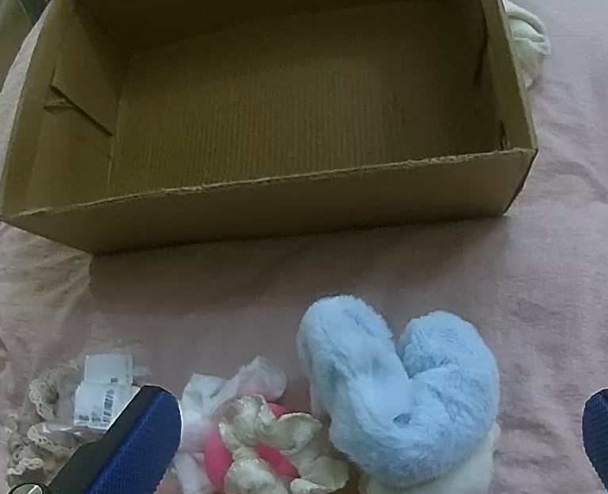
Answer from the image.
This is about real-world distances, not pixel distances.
How far is the point at (581, 154) located from the point at (567, 159)?

About 1.1 cm.

What's the distance from my viewpoint to the point at (582, 468)?

About 15.3 cm.

How much extra depth does the point at (584, 60) have over the point at (567, 159)?

About 4.4 cm.

please estimate depth for the point at (581, 154)

About 27.2 cm.

How far are the point at (584, 60) and the point at (67, 44) from each other?

About 38.7 cm.

Judge whether the point at (175, 134) lies more than 25 cm away from the camera. True or false?

True.

